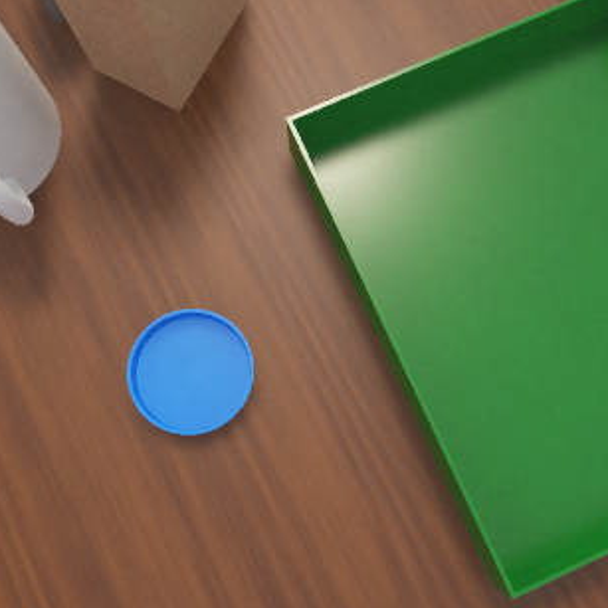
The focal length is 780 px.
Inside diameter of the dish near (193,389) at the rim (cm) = 5.3
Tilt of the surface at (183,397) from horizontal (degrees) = 0
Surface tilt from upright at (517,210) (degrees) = 90
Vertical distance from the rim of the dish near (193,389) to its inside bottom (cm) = 0.7
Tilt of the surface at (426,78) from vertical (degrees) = 0
